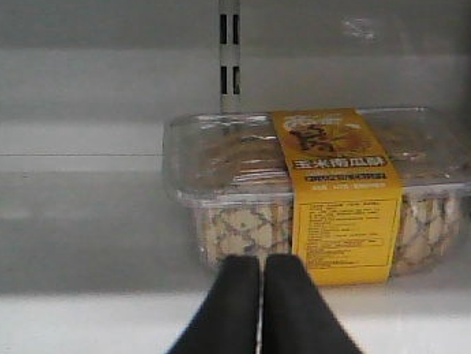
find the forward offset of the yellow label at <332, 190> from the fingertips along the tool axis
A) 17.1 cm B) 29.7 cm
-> B)
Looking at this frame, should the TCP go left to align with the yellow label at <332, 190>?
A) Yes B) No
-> B)
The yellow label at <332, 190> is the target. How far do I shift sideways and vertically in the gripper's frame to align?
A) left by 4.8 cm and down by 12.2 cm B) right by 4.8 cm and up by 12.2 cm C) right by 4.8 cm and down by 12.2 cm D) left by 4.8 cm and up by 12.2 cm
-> C)
